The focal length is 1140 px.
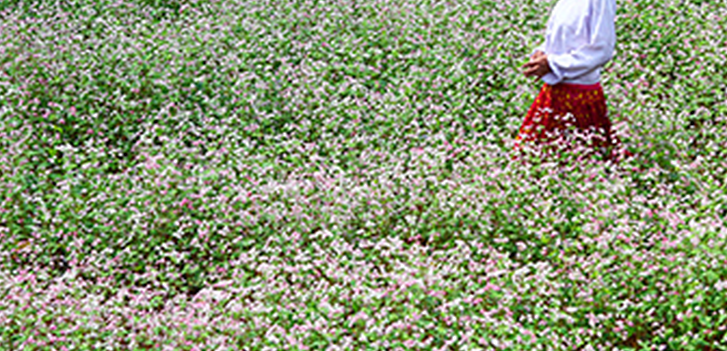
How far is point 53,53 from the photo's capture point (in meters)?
7.78

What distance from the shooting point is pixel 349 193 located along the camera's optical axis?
6025 mm

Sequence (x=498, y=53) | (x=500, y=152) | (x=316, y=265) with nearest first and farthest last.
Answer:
(x=316, y=265) → (x=500, y=152) → (x=498, y=53)

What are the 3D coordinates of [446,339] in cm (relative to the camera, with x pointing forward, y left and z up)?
(470, -34, -67)

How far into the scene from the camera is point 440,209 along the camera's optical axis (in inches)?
232

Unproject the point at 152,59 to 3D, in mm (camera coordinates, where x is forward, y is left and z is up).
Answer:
(7825, 1469, 806)

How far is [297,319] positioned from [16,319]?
1.20 metres

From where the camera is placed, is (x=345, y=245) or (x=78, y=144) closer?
(x=345, y=245)

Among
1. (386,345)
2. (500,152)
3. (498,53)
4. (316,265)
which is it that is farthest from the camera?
(498,53)

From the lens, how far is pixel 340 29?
8.54m

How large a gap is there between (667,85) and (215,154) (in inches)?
135

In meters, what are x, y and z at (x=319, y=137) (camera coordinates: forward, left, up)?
(7.19, 0.28, 0.24)

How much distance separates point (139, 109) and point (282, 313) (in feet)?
10.2

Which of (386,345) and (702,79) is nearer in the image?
(386,345)

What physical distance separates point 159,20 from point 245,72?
1828 millimetres

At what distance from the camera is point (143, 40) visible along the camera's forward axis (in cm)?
811

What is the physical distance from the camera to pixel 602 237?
17.5 ft

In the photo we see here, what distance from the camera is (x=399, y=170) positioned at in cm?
617

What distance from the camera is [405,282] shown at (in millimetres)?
4890

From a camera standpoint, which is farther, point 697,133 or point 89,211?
point 697,133

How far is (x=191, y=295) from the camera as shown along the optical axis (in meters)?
5.92

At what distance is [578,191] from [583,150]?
28cm

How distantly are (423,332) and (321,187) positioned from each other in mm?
1556
